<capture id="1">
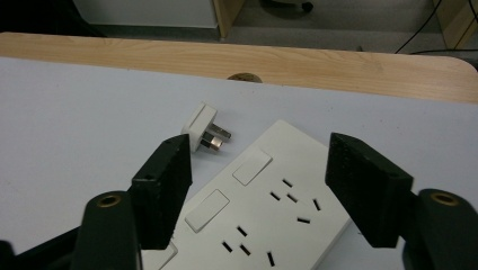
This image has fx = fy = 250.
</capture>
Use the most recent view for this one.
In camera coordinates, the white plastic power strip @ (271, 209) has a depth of 16 centimetres.
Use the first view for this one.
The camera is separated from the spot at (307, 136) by 19 centimetres.
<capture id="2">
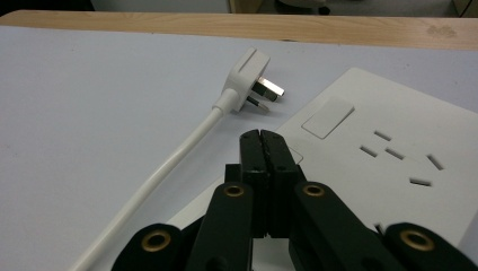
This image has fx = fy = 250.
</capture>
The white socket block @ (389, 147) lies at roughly 11 centimetres from the camera.
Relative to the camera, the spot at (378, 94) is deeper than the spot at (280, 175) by 6 centimetres.
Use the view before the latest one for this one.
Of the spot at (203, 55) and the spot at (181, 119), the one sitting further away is the spot at (203, 55).
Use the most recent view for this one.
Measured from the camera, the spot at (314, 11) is 155 centimetres away.
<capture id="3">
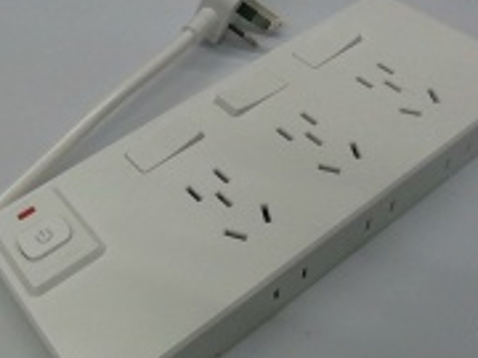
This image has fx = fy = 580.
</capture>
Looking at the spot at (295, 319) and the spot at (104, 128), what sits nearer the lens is the spot at (295, 319).
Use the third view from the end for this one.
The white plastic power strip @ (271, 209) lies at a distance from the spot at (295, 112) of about 11 centimetres.
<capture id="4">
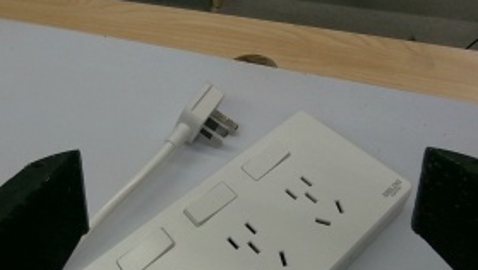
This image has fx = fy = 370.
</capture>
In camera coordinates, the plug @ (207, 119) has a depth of 26 centimetres.
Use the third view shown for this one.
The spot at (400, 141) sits 22 centimetres from the camera.
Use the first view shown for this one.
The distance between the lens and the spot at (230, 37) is 148 centimetres.
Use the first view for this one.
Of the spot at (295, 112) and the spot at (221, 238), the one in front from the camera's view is the spot at (221, 238).
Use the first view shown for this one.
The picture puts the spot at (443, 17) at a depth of 128 centimetres.
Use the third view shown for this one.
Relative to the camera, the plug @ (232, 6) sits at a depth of 28 centimetres.
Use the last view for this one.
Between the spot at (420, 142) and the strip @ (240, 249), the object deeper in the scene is the spot at (420, 142).
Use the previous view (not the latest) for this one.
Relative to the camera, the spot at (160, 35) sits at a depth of 31 centimetres.
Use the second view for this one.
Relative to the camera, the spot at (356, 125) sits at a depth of 12 centimetres.
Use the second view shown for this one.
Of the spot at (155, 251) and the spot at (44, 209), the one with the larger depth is the spot at (44, 209).
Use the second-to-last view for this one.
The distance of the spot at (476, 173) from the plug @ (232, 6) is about 13 centimetres.
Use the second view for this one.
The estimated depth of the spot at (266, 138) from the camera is 10 centimetres.
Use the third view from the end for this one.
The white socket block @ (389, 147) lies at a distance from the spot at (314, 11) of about 169 centimetres.
